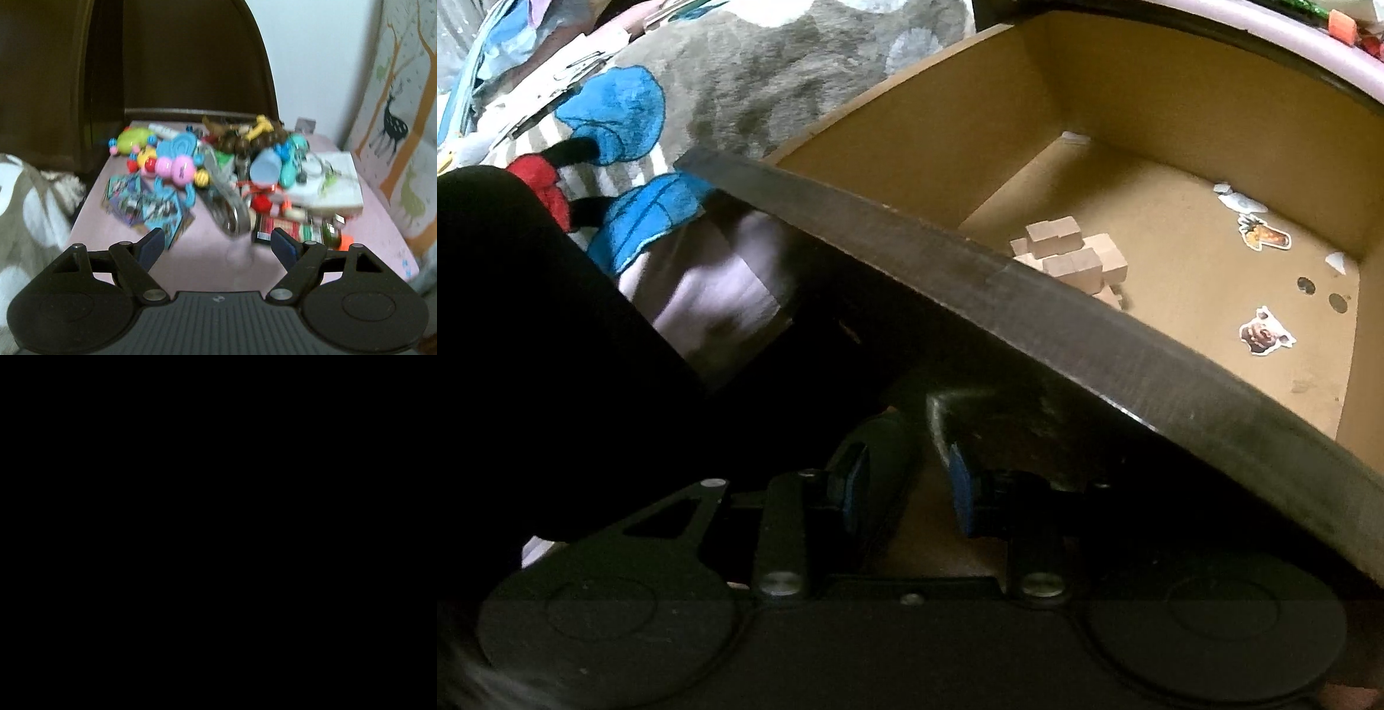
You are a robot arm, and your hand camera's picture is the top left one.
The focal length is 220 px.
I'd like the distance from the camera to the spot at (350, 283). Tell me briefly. Its depth is about 57 millimeters.
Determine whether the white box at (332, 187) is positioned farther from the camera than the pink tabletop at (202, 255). Yes.
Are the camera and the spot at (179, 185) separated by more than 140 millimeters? Yes.
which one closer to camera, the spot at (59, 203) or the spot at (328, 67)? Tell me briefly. The spot at (59, 203) is nearer.
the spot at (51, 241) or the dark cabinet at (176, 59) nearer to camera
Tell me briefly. That would be the spot at (51, 241).
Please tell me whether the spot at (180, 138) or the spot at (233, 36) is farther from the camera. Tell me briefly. My answer is the spot at (233, 36).
